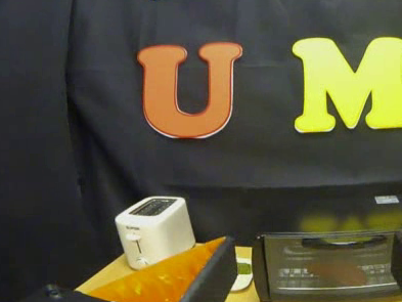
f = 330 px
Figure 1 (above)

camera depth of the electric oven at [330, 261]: 51 centimetres.
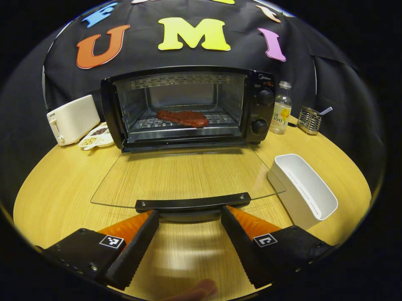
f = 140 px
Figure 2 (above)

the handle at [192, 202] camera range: 14 centimetres.
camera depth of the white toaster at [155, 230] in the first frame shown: 68 centimetres.
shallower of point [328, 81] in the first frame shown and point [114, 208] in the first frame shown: Point [328, 81] in the first frame shown.
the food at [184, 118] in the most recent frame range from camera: 28 centimetres.
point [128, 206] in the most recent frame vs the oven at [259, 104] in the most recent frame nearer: Point [128, 206] in the most recent frame.
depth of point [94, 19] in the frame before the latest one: 88 centimetres.
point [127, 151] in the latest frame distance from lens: 26 centimetres.
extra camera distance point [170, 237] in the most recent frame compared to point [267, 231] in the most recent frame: 5 centimetres.
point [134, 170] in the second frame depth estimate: 23 centimetres.
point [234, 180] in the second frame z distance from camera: 22 centimetres.
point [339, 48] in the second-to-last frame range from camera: 78 centimetres.
